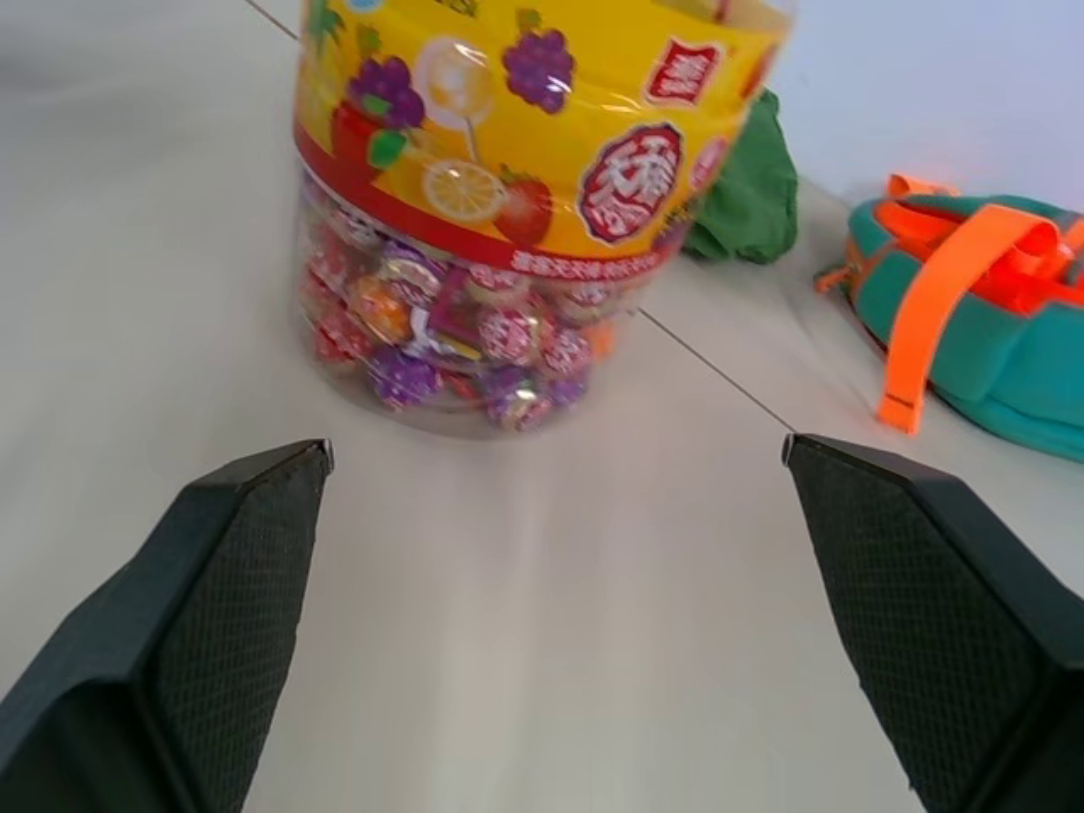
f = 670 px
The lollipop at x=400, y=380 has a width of 0.023 m.
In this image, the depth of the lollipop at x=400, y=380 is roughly 0.237 m.
